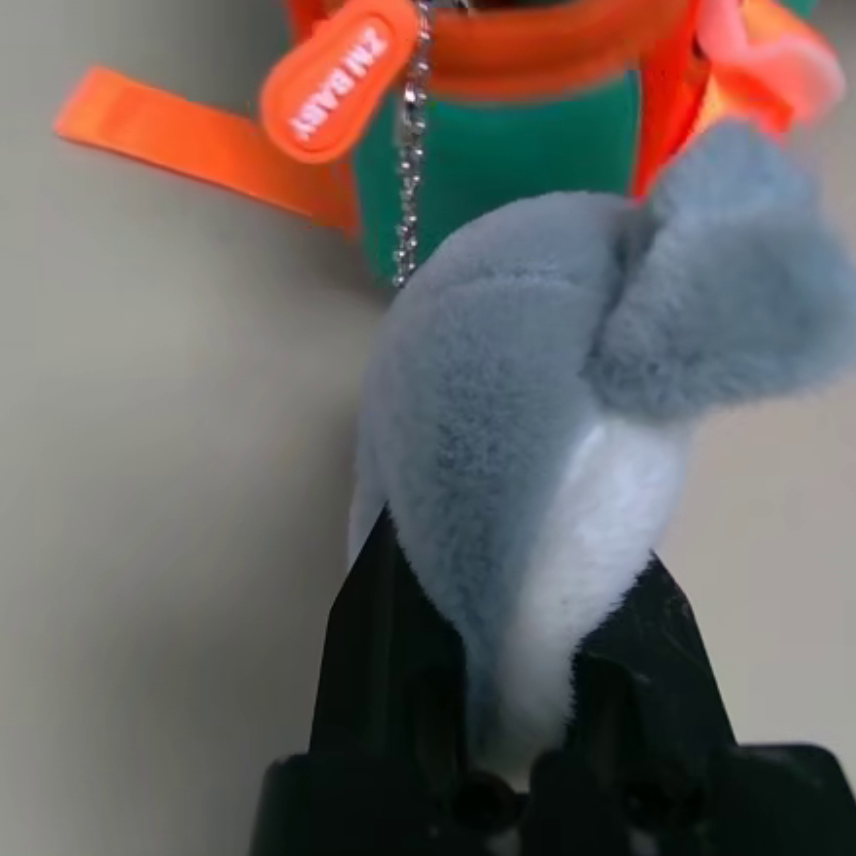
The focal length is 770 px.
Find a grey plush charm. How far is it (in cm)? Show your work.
Location: (550, 361)
Opposite edges: (423, 588), (775, 145)
Apparent size = sqrt((775 - 423)^2 + (588 - 145)^2) = 566 px
Real size: about 6.1 cm
Depth = focal length * real size / apparent size = 770 * 6.1 / 566 = 8.3 cm
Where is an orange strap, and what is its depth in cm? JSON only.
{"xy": [117, 114], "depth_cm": 22.2}
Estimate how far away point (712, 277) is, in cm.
7.2
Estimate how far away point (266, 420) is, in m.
0.196
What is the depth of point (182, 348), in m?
0.201
